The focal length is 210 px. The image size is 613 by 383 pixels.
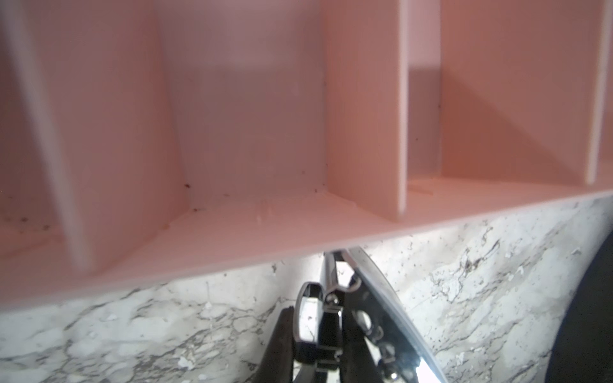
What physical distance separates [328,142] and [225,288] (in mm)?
94

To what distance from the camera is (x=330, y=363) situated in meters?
0.063

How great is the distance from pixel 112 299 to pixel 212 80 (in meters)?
0.111

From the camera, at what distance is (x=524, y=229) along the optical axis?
170 millimetres

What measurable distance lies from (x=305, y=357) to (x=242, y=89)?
10.8cm

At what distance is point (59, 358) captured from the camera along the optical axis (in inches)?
4.07

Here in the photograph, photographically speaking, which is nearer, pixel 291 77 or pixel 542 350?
pixel 291 77

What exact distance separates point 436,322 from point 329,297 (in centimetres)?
12.3

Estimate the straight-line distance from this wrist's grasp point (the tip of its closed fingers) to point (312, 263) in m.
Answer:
0.036

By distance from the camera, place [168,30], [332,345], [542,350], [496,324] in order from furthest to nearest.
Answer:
1. [542,350]
2. [496,324]
3. [168,30]
4. [332,345]

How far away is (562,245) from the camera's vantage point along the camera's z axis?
0.184 meters

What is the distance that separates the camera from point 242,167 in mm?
110

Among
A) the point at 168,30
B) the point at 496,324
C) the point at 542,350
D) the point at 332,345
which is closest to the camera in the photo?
the point at 332,345

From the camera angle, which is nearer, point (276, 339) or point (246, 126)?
point (276, 339)

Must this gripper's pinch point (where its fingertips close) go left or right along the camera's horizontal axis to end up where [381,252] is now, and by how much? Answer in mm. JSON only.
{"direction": "right", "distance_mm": 47}

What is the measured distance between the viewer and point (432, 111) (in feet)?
0.435

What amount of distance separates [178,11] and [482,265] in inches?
9.34

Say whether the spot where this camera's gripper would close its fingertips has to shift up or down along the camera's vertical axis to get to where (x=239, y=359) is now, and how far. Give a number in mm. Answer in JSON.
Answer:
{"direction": "down", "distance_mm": 40}

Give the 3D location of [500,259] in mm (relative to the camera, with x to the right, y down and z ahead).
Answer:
(150, 47, 168)

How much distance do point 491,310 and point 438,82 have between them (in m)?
0.171

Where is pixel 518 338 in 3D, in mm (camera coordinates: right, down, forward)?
(183, 117, 187)

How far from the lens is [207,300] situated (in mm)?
116

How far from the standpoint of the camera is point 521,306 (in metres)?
0.182

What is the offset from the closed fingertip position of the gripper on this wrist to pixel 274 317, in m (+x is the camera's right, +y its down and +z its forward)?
(-0.021, 0.018, 0.032)

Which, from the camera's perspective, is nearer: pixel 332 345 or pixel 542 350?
pixel 332 345

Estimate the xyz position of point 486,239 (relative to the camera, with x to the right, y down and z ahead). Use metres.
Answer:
(0.133, 0.031, 0.161)

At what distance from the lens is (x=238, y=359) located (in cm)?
12.6
